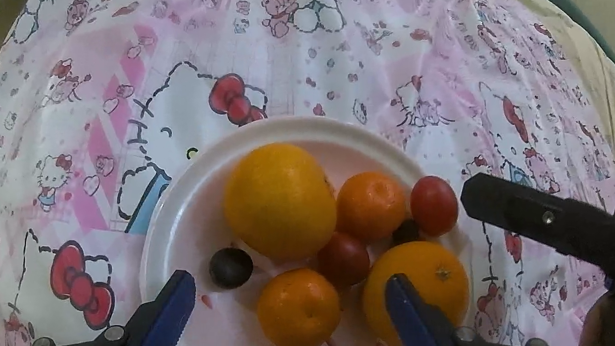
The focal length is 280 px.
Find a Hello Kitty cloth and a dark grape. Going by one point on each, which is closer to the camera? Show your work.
Hello Kitty cloth: pixel (176, 27), depth ≈ 20.0 cm
Dark grape: pixel (230, 267), depth ≈ 14.5 cm
Depths: 14.5 < 20.0
Closer to the camera: dark grape
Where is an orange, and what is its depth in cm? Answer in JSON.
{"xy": [299, 311], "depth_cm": 12.6}
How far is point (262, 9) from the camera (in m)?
0.23
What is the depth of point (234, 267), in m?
0.15
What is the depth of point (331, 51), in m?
0.21
